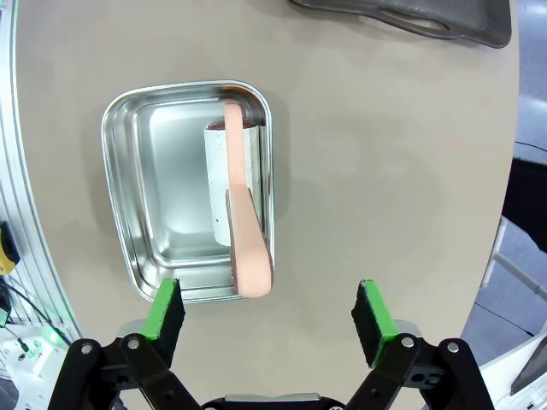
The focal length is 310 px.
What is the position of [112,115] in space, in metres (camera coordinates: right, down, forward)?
(-0.122, -0.071, 0.203)

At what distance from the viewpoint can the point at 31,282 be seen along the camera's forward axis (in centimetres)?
44.2

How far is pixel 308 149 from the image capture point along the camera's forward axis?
290 mm

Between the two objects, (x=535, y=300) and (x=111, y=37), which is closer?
(x=111, y=37)

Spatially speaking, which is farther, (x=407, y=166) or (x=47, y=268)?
(x=47, y=268)

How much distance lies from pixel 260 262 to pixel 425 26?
0.299 metres

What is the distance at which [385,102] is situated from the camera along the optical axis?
284 mm

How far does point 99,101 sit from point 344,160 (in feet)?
0.794

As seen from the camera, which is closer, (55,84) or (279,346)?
(55,84)

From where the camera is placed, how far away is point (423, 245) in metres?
0.359

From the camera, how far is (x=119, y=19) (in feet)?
0.703

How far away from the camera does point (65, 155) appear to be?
25.0cm

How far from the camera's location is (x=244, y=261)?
0.131 m

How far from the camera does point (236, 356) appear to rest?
376 mm

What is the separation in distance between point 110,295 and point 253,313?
0.169 m

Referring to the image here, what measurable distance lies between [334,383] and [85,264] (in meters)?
0.398

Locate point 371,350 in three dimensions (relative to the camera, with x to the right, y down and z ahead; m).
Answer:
(0.036, 0.053, 0.104)

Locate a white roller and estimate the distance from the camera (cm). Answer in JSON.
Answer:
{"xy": [215, 189], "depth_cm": 25.0}
